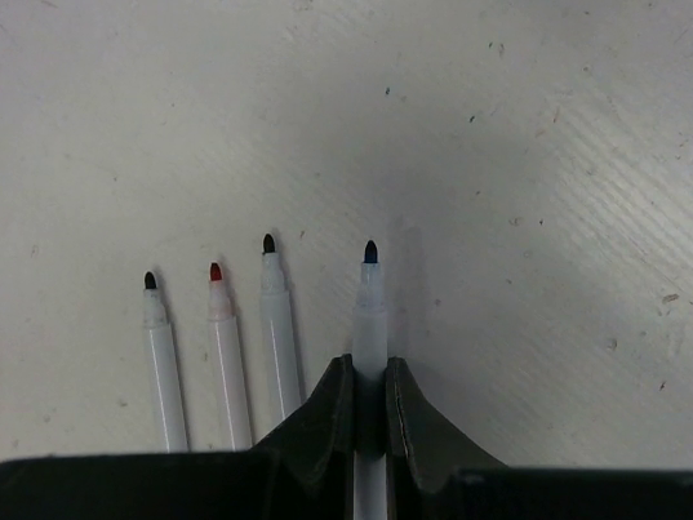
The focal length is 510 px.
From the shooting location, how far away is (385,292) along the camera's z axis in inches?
5.82

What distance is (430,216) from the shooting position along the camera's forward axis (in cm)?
14.1

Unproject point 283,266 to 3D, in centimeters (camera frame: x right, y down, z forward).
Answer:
(-1.9, 0.2, 15.7)

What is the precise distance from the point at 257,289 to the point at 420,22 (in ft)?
0.292

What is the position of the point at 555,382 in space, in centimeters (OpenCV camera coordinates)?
(5.9, 3.4, 13.7)

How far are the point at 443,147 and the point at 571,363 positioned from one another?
0.226 feet

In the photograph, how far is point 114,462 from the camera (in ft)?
0.113

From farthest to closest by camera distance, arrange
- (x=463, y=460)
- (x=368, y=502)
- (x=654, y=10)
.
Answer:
(x=368, y=502) → (x=654, y=10) → (x=463, y=460)

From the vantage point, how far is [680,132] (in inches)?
4.74

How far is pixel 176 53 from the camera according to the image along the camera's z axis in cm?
15.6

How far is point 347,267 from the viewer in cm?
15.0

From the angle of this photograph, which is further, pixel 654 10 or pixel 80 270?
pixel 80 270

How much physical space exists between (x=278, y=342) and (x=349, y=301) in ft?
0.088

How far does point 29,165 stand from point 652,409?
8.24 inches

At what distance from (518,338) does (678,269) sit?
4.4 cm

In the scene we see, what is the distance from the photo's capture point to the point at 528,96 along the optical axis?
0.129 m

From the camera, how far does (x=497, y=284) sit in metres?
0.138

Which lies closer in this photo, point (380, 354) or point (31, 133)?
point (380, 354)

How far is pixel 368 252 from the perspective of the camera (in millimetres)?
143

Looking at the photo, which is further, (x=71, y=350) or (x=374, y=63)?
(x=71, y=350)

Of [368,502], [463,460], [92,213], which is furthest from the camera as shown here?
[92,213]

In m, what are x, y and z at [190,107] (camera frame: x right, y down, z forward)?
(-0.047, -0.046, 0.158)
